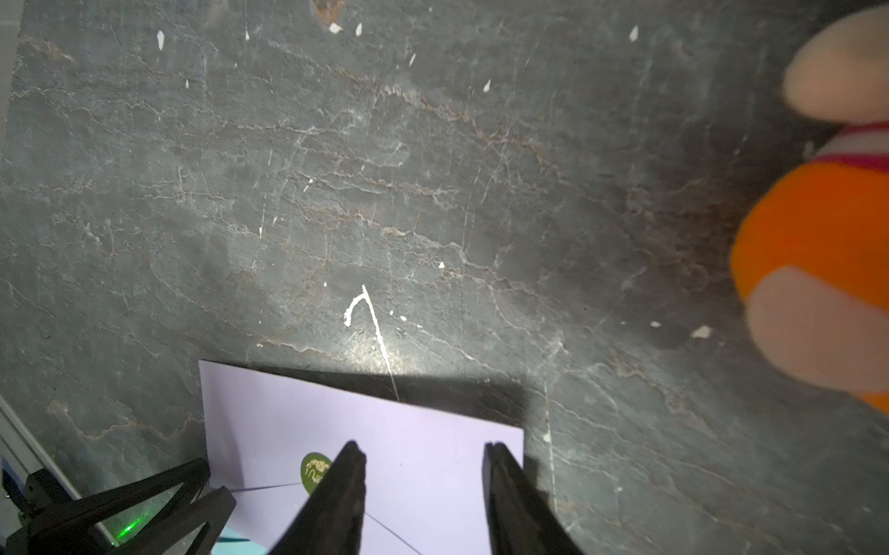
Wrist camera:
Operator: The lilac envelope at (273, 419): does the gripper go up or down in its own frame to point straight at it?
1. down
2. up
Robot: 1. down
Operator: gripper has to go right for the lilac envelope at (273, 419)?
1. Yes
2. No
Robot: 2. No
